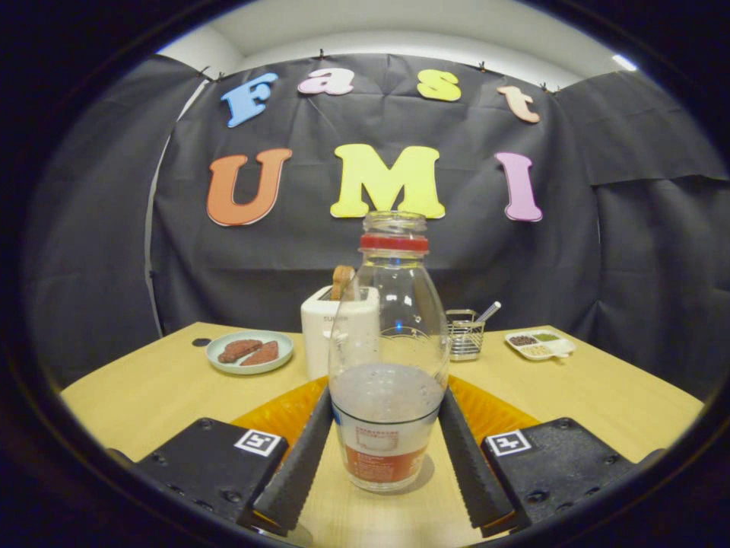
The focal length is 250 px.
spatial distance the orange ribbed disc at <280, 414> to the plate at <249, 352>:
44 centimetres
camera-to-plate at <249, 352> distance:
46 centimetres
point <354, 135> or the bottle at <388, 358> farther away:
point <354, 135>
